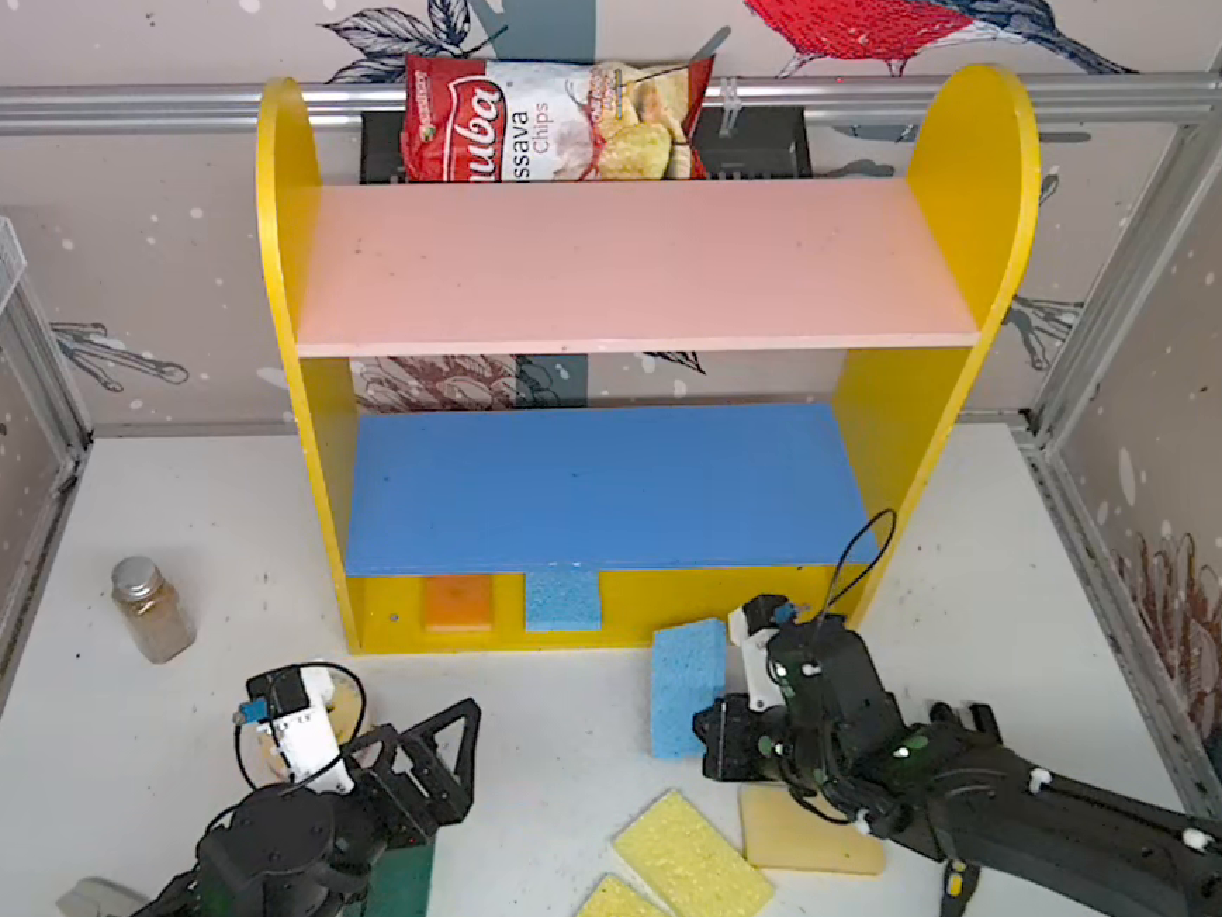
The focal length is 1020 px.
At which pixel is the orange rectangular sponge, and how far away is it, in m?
(456, 605), 1.045 m
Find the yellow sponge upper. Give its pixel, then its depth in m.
(678, 850), 0.888 m
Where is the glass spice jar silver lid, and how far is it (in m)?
(161, 620), 0.983 m
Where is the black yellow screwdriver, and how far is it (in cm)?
(958, 885), 85.8 cm
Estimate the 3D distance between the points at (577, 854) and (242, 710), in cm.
38.1
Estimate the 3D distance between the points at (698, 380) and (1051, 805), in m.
0.75
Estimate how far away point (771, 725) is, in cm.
78.2
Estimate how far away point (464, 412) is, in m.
1.26
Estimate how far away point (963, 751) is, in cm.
65.2
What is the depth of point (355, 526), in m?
0.96
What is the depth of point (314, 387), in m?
0.75
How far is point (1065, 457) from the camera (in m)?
1.26
